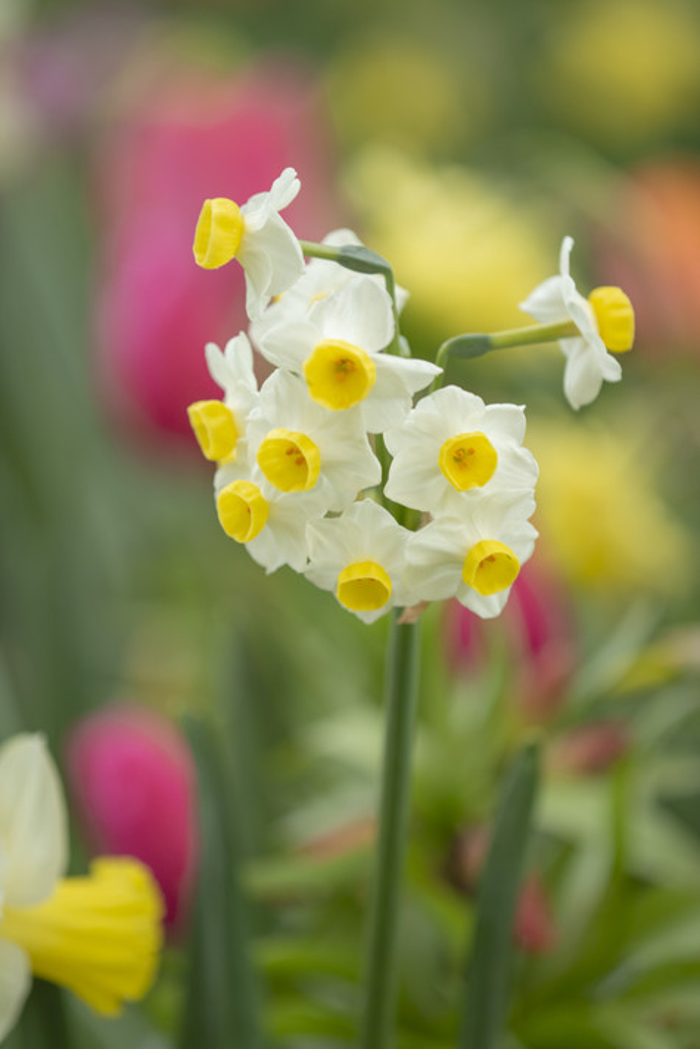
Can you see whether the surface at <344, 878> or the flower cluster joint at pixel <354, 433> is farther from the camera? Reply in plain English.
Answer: Measured from the camera, the farther of the surface at <344, 878> and the flower cluster joint at pixel <354, 433> is the surface at <344, 878>.
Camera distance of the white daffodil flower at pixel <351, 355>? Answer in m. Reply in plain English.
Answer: The range from the camera to the white daffodil flower at pixel <351, 355> is 0.378 m.
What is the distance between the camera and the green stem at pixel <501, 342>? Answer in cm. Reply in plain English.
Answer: The range from the camera to the green stem at pixel <501, 342> is 41.2 cm.
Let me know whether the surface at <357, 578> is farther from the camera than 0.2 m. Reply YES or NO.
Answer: YES.
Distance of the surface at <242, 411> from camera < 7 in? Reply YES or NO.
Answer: NO.
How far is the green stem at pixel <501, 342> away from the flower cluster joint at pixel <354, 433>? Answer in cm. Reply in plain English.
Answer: Straight-line distance, the green stem at pixel <501, 342> to the flower cluster joint at pixel <354, 433>: 4.9 cm.
